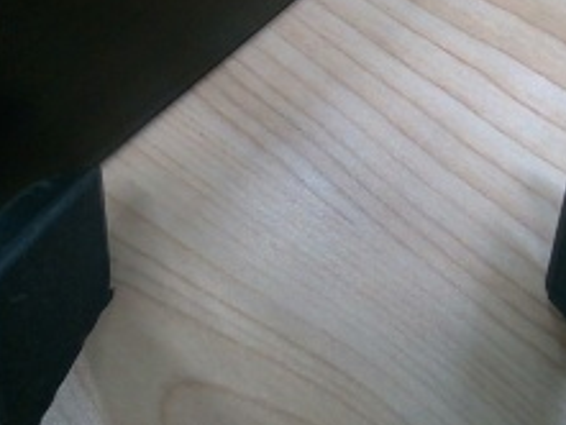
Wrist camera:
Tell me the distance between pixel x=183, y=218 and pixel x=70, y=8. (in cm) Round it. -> 4 centimetres or so.
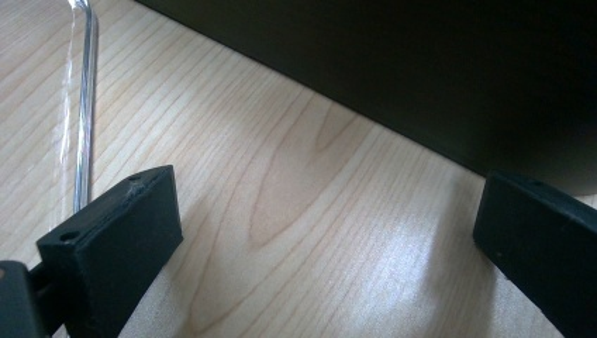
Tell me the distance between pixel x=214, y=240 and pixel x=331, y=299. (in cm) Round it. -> 4 centimetres or so.
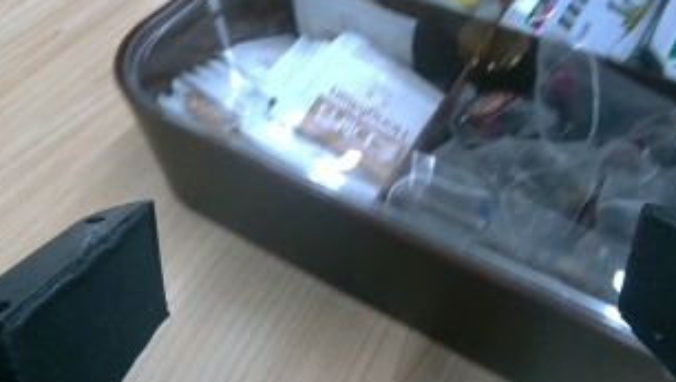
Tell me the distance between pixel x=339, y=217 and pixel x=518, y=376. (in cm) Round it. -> 9 centimetres or so.
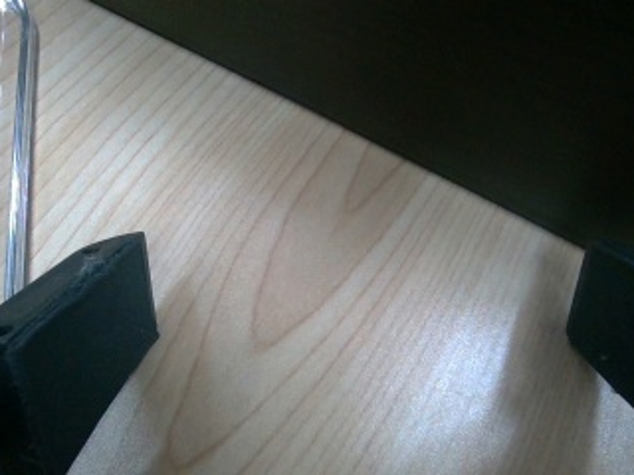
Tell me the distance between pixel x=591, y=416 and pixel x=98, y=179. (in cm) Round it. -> 13 centimetres or so.
